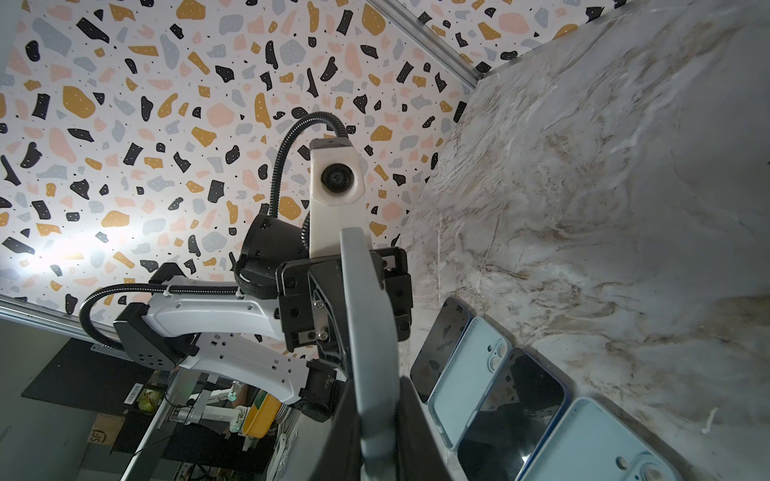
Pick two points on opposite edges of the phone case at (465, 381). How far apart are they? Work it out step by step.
True span ≈ 14.9 cm
Edge pixels: (438, 430), (495, 328)
Span in the image = sqrt((495 - 438)^2 + (430 - 328)^2) = 117 px
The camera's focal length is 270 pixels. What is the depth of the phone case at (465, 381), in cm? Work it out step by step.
Distance from the camera = focal length * true span / span in the image = 270 * 14.9 / 117 = 34.4 cm
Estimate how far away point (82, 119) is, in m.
0.623
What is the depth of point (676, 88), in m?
0.279
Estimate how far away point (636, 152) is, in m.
0.288
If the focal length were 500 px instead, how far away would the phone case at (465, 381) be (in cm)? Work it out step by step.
Distance from the camera = focal length * true span / span in the image = 500 * 14.9 / 117 = 63.7 cm
